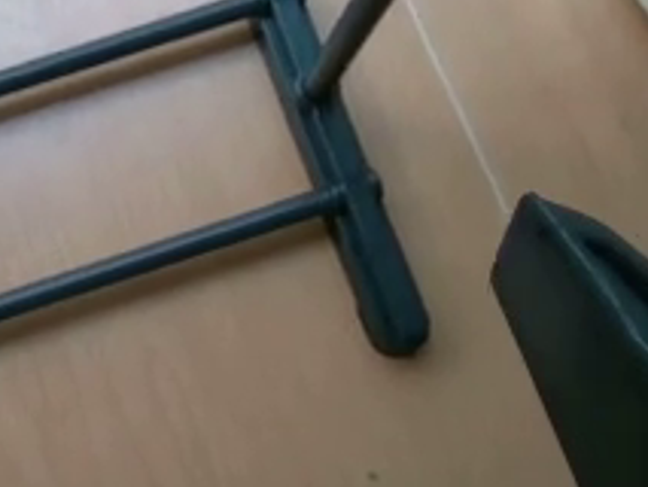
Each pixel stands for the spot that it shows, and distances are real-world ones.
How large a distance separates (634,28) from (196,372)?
0.436m

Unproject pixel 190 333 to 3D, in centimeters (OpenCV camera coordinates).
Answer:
(-9.8, 6.5, 72.8)

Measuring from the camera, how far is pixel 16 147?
724 millimetres

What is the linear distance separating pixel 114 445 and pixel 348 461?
0.169 metres

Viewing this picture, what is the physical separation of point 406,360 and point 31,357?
0.274 meters

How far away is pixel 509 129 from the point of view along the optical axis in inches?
32.09

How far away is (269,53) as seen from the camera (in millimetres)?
773

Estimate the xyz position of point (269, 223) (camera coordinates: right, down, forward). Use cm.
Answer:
(-4.1, -1.5, 73.4)

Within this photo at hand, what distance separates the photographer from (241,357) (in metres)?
0.733

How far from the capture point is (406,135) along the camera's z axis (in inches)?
31.33

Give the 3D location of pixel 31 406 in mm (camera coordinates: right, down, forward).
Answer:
(-208, 118, 690)

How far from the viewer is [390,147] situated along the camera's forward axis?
31.14 inches

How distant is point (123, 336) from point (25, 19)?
258 mm

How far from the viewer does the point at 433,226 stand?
2.579ft

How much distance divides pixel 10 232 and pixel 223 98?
0.631ft

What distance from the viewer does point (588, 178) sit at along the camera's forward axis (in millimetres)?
822

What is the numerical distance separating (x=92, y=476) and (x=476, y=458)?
27.6 centimetres

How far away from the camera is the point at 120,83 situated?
0.752m
